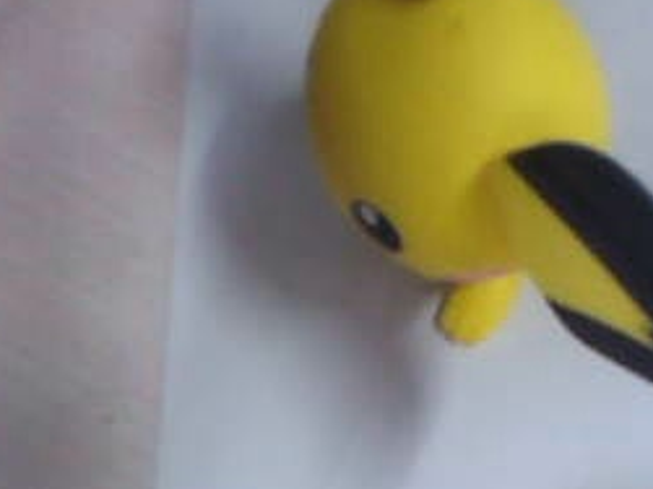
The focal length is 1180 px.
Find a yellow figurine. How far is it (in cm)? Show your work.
Pixel: (453, 79)
Edge pixels: (323, 173), (595, 54)
Size in the image = sqrt((595 - 323)^2 + (173 - 54)^2) = 297 px
True size ≈ 2.8 cm
Distance from the camera = focal length * true size / size in the image = 1180 * 2.8 / 297 = 11.1 cm
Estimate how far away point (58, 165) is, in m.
0.16
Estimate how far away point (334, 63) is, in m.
0.11
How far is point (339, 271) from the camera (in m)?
0.15
